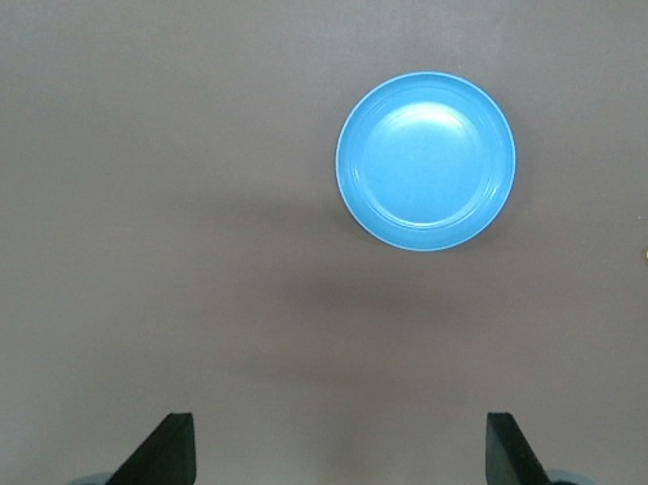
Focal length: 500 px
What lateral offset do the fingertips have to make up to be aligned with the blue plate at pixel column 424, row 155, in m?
0.068 right
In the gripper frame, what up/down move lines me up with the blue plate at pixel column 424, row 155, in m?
0.119 up
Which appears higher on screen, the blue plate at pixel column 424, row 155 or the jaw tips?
The blue plate at pixel column 424, row 155.
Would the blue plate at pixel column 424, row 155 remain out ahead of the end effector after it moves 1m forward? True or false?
False.
